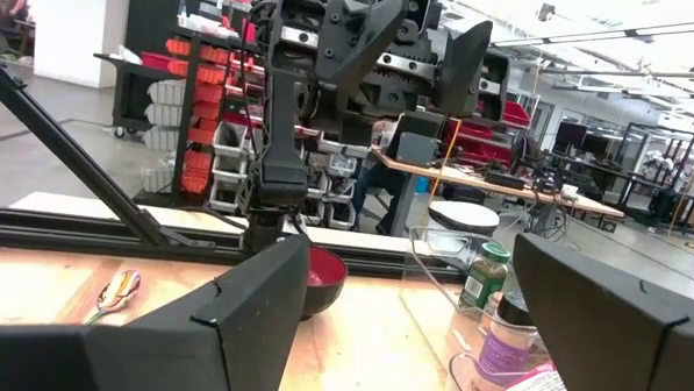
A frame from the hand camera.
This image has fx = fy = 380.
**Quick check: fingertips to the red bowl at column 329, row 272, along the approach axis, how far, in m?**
0.333

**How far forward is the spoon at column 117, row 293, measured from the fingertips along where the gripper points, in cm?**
24.9

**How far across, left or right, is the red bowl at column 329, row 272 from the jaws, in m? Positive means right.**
-0.071

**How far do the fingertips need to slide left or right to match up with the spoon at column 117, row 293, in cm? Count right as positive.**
-29.6

